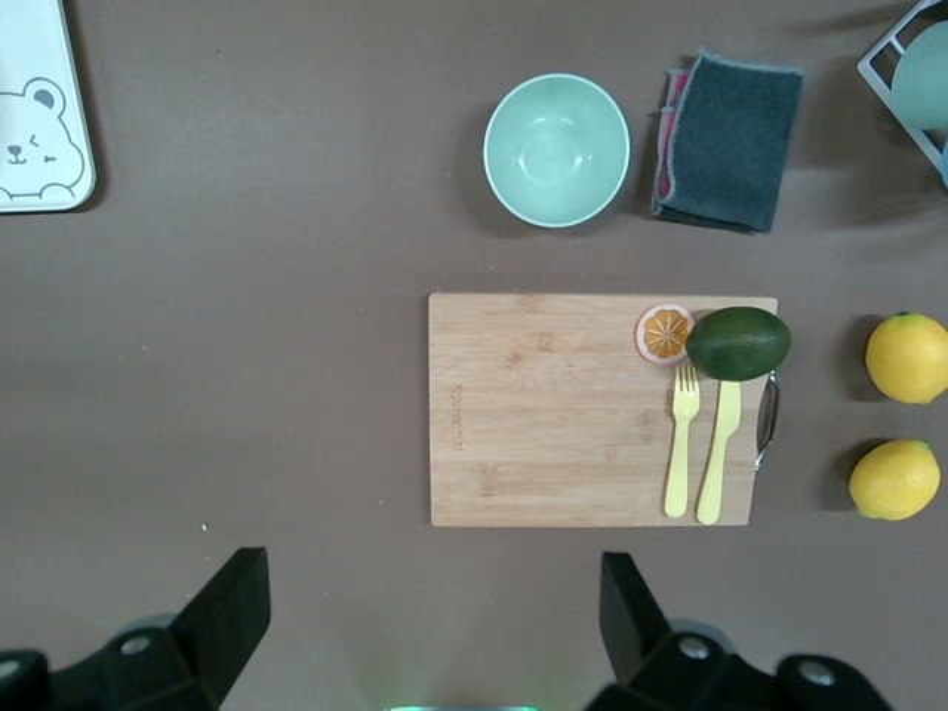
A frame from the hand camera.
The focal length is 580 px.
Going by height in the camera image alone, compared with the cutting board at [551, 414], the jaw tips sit lower.
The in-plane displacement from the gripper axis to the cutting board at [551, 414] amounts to 87 millimetres right and 40 millimetres down.
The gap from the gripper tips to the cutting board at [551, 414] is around 404 millimetres.
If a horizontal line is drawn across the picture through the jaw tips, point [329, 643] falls below it.
